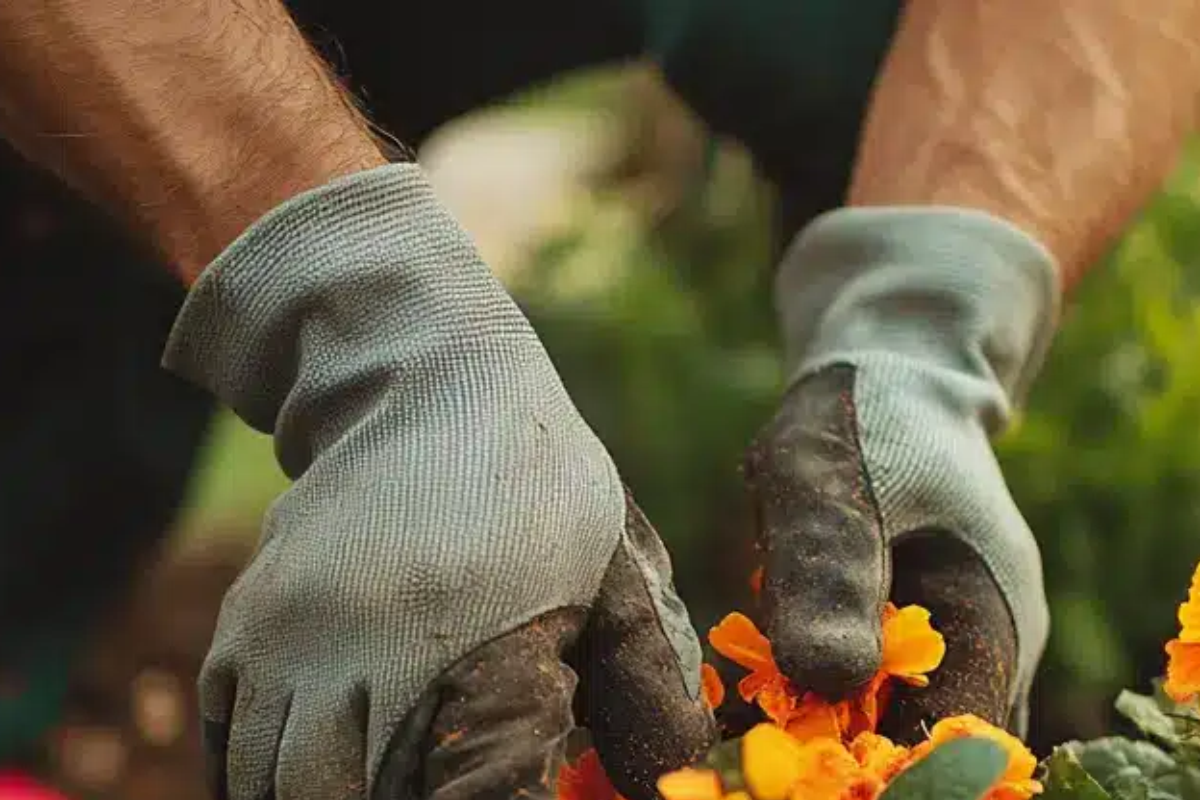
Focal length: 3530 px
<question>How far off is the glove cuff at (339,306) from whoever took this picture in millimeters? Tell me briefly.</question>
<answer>It's roughly 911 mm from the lens.</answer>
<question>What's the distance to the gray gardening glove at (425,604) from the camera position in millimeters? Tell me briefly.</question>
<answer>Close to 854 mm.</answer>
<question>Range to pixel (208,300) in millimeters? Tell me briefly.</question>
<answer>Roughly 929 mm from the viewpoint.</answer>
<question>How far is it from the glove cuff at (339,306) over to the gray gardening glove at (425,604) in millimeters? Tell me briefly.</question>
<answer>Around 101 mm.</answer>
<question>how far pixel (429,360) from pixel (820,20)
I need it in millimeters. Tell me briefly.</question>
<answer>About 376 mm, straight-line.</answer>
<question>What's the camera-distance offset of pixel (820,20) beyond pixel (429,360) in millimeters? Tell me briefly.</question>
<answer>Pixel (820,20) is 322 mm farther back.</answer>
